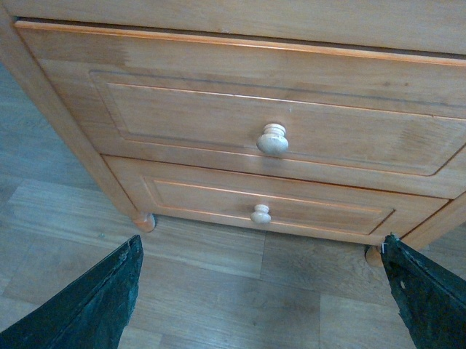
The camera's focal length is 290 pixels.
**how much do i slide the jaws over and up or down so they're lined up on the drawer near (203, 109)**
Left by 3.2 centimetres; up by 0.2 centimetres

**how much further does the gripper need to advance to be level with the drawer near (203, 109)**
~15.1 centimetres

